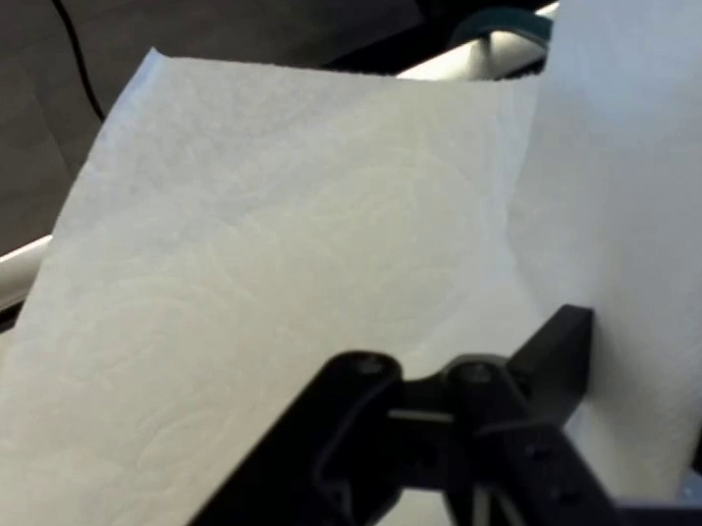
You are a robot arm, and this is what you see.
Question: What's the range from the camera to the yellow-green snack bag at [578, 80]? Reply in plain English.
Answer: I can't answer that: there isn't a yellow-green snack bag in the photo.

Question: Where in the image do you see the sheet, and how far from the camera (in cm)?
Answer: [251, 303], 20.6 cm

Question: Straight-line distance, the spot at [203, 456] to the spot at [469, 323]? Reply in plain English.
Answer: As the crow flies, the spot at [203, 456] to the spot at [469, 323] is 8.0 cm.

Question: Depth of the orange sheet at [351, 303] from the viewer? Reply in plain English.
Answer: I don't see an orange sheet.

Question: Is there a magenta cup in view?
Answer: no

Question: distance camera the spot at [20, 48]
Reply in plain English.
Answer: From where the picture was taken, the spot at [20, 48] is about 117.7 cm away.

